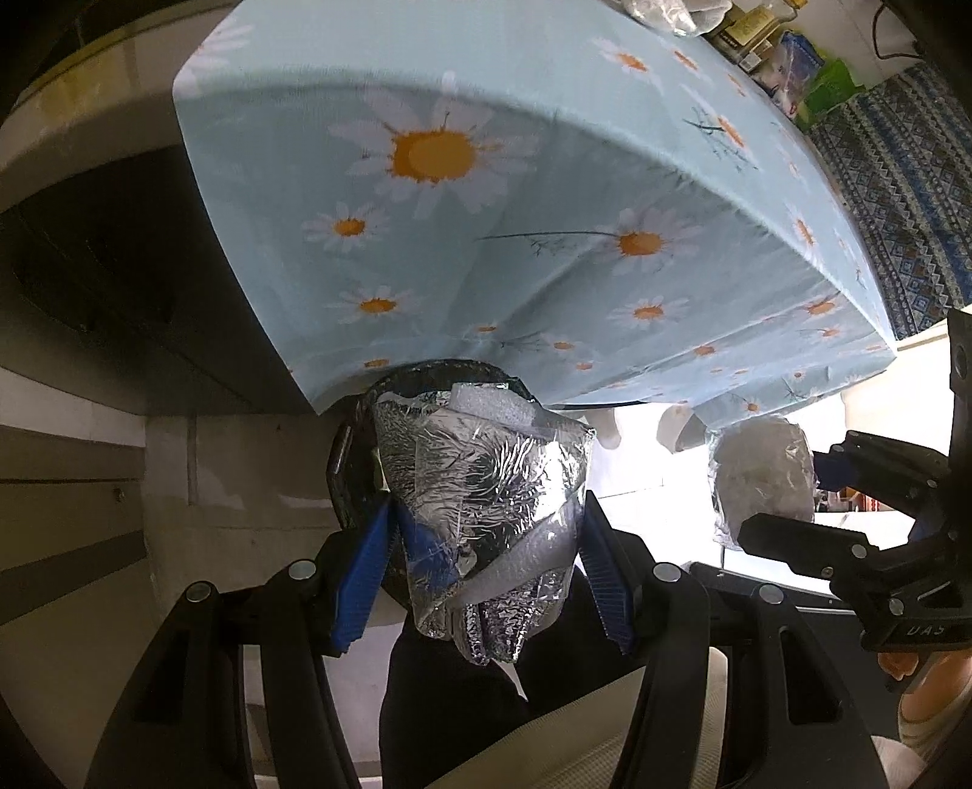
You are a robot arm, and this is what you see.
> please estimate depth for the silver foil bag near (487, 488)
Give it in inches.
I'd say 4 inches.
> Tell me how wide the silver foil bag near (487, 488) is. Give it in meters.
About 0.05 meters, judging by the image.
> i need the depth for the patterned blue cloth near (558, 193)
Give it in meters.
The depth is 0.12 meters.
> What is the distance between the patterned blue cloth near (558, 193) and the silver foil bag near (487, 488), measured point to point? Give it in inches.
Just about 4 inches.
